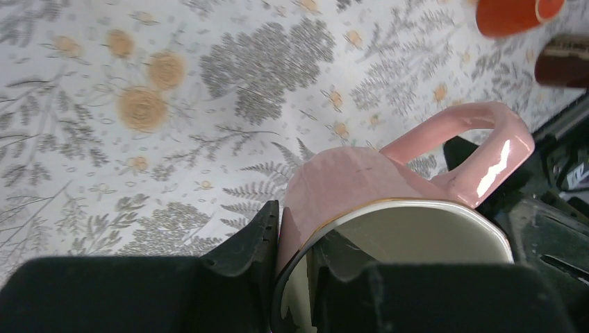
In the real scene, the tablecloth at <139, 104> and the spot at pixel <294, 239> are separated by 9 inches, point to point.
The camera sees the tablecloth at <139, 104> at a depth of 10 inches.
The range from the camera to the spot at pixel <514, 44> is 14 inches.
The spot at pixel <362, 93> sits 13 inches from the camera.
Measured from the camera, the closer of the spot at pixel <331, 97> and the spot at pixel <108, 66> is the spot at pixel <108, 66>.
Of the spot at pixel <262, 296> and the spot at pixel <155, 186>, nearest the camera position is the spot at pixel <262, 296>.
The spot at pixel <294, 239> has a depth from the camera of 4 inches.
